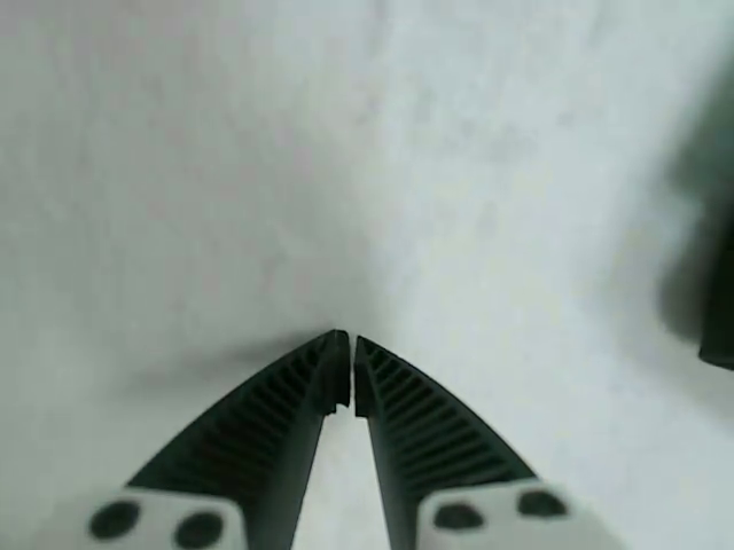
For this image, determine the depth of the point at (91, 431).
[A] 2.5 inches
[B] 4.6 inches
B
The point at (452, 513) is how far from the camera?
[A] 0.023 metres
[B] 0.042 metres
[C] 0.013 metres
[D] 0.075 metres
D
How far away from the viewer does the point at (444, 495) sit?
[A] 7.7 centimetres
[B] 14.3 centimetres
A
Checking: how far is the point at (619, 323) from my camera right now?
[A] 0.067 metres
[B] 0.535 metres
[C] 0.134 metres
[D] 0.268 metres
C
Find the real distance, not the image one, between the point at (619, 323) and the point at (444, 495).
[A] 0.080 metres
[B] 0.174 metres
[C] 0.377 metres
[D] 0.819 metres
A
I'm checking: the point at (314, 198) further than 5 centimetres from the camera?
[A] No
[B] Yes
B
